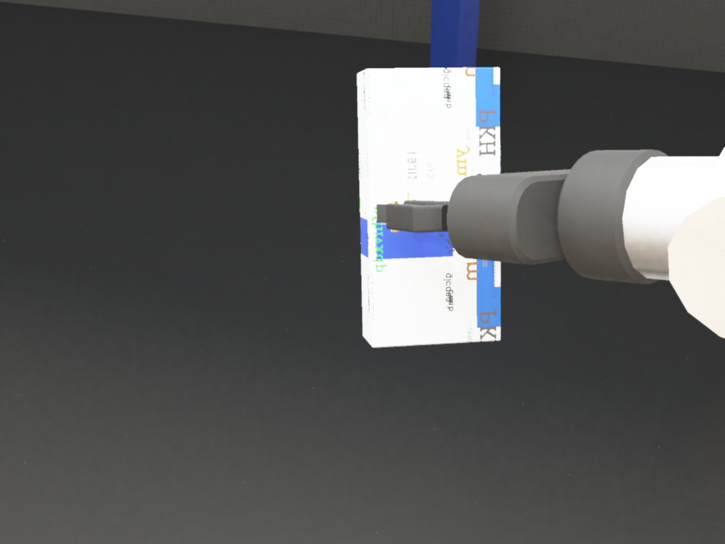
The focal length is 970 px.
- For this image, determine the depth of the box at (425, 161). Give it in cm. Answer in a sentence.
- It's 63 centimetres away.
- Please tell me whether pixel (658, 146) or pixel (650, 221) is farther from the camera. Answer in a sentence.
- Pixel (658, 146) is further.
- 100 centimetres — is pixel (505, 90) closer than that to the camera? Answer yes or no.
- no
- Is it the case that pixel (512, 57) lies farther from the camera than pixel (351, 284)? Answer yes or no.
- yes
